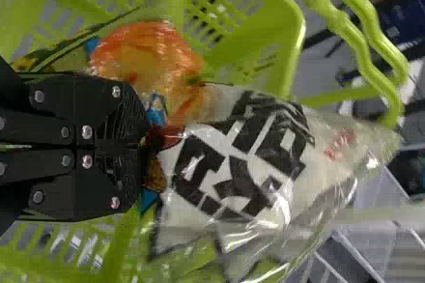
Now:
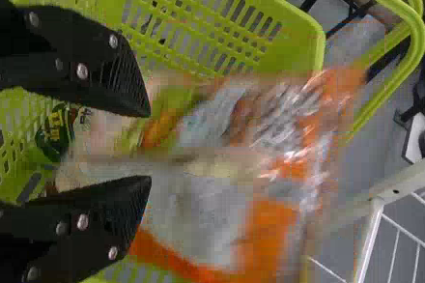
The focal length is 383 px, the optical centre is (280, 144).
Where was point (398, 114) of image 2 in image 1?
[341, 73]
